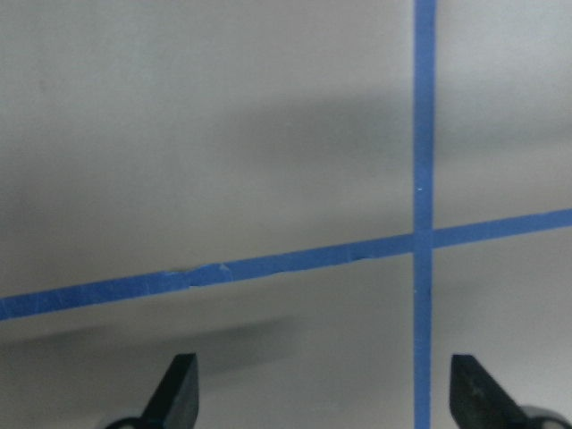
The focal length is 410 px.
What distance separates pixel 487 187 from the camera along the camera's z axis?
8.07 inches

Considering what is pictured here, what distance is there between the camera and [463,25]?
0.594 ft

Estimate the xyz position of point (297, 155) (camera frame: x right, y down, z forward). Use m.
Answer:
(0.003, -0.025, 0.182)

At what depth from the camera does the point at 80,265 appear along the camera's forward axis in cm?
17.6

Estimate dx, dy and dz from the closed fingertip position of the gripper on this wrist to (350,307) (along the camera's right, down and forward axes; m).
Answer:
(0.019, -0.012, 0.047)

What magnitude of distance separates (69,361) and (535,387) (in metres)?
0.26

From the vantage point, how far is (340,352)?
0.699 ft

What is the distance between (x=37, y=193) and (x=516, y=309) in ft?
0.80

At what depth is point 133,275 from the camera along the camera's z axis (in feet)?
0.59

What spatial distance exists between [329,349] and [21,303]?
142mm

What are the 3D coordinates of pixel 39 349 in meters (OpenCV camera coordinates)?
(-0.110, 0.060, 0.182)

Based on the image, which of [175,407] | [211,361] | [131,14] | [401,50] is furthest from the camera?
[211,361]

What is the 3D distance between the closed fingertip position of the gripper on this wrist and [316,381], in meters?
0.06

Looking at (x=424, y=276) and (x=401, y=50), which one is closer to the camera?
(x=401, y=50)

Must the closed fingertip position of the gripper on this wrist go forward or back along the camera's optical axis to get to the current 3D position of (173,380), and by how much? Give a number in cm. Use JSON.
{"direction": "back", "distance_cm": 3.4}

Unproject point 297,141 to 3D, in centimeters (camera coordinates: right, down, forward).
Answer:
(0.3, -3.1, 18.0)

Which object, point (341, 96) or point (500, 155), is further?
point (500, 155)

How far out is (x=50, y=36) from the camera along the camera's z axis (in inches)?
5.98

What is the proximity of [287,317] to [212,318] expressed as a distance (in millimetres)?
36

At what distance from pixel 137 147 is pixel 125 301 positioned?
6.9 centimetres

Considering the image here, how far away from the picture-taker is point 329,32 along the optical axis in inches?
6.73

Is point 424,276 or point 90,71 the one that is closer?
point 90,71

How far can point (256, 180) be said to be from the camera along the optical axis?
7.15 inches

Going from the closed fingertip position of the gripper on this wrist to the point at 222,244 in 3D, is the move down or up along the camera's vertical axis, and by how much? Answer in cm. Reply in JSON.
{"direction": "up", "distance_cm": 4.5}

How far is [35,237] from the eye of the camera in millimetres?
170

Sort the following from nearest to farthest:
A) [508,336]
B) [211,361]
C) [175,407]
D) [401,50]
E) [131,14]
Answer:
[175,407] → [131,14] → [401,50] → [211,361] → [508,336]

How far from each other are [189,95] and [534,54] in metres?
0.16
